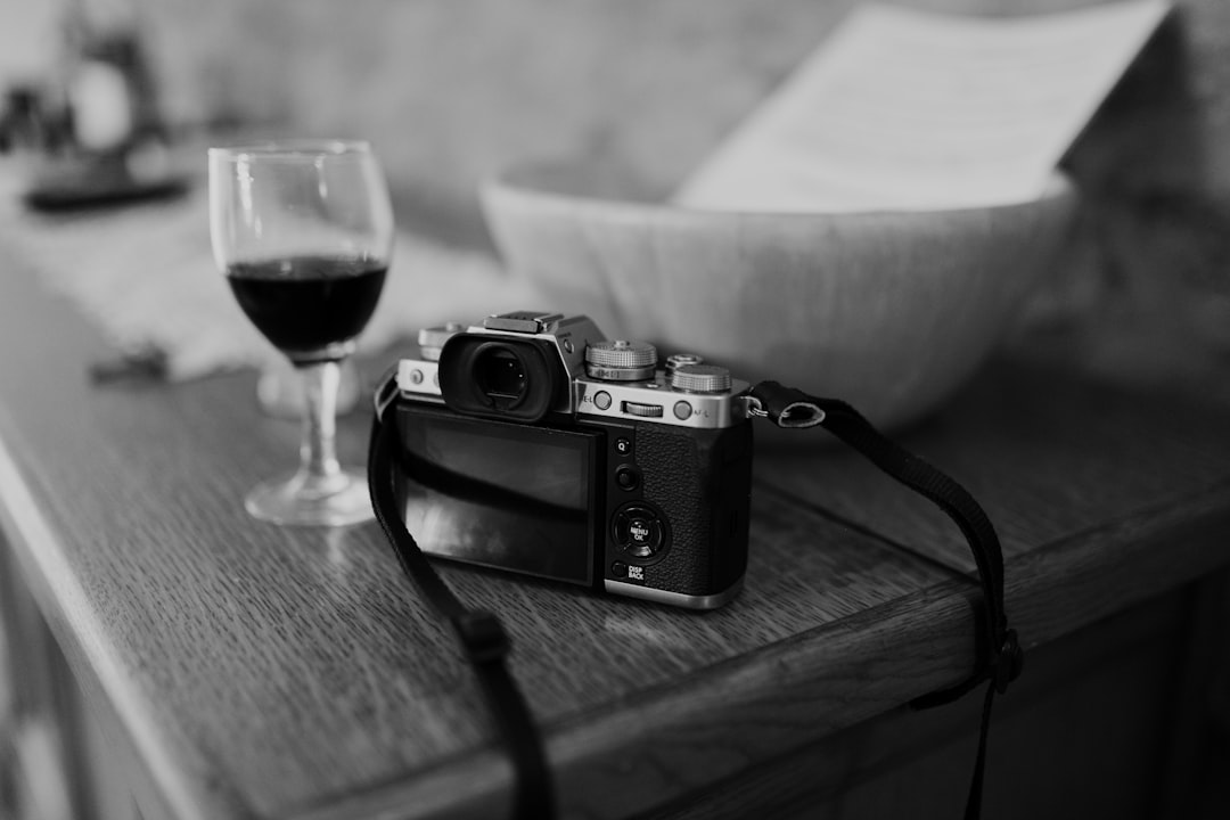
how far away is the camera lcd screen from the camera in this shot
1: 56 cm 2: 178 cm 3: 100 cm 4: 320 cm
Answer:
1
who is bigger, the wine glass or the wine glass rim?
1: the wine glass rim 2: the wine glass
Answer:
2
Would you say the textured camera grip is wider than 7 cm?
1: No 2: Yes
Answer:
1
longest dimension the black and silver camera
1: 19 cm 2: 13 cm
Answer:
2
